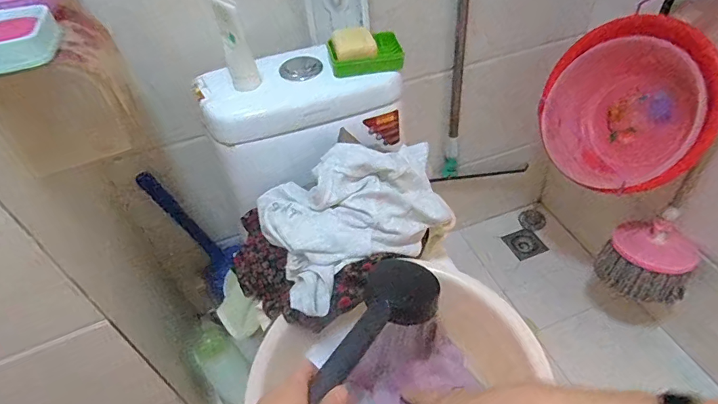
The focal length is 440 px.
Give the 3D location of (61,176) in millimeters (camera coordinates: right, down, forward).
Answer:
(-404, -35, 601)

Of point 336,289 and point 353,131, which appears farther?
point 353,131

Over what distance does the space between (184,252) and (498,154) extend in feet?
2.752

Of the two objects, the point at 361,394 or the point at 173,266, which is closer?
the point at 361,394

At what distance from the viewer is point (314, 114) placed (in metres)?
0.703

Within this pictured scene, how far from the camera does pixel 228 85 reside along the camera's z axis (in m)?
0.698

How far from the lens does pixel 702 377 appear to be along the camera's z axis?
1033 mm

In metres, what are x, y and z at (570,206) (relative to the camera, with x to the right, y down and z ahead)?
(0.654, 0.014, 1.366)

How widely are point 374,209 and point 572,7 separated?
2.500 ft

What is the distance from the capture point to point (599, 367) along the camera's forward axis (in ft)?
3.611

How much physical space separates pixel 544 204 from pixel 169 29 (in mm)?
1166

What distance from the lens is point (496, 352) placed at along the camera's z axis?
0.605 meters

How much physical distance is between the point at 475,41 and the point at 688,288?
0.729 metres

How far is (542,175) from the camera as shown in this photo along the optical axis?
4.511 ft

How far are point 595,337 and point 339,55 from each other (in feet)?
3.133

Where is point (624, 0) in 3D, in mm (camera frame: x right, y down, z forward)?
(630, -478, 1048)

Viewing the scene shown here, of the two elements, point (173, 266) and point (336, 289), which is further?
point (173, 266)

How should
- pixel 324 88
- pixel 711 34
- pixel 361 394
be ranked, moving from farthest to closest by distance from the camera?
1. pixel 711 34
2. pixel 324 88
3. pixel 361 394

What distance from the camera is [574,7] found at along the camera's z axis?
101.6 centimetres

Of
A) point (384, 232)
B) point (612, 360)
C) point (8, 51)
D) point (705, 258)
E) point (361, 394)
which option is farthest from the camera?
point (612, 360)

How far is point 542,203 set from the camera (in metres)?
1.413

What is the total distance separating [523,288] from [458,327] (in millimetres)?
667

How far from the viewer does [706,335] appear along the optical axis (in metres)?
1.005
